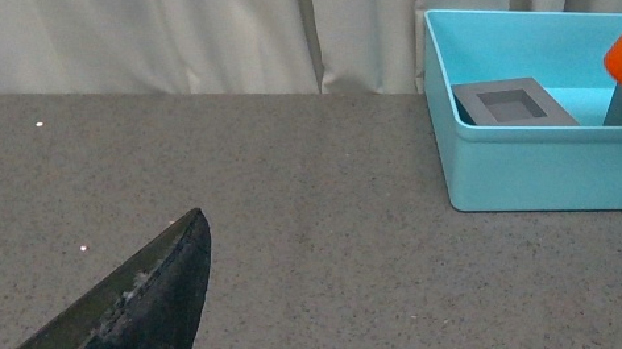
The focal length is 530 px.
The box at (587, 178) is located 399 millimeters from the end effector's fingertips.
